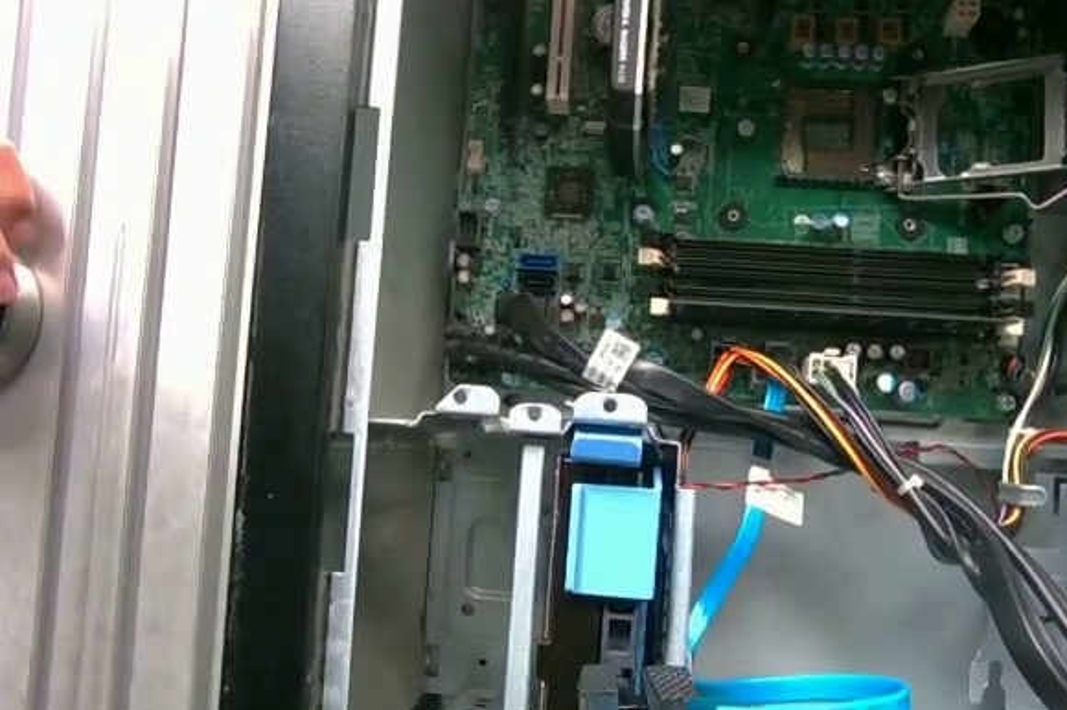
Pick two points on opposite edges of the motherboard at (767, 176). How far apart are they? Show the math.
True size ~ 24.0 cm
Edges: (464, 149), (1027, 200)
Size in pixels = sqrt((1027 - 464)**2 + (200 - 149)**2) = 565 px
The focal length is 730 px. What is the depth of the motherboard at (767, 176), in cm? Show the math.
Distance from the camera = focal length * true size / size in pixels = 730 * 24.0 / 565 = 31.0 cm
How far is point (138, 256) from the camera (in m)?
0.351
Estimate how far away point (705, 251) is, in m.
0.306
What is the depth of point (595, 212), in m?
0.318
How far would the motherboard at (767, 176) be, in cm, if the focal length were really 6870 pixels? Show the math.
Distance from the camera = focal length * true size / size in pixels = 6870 * 24.0 / 565 = 291.8 cm
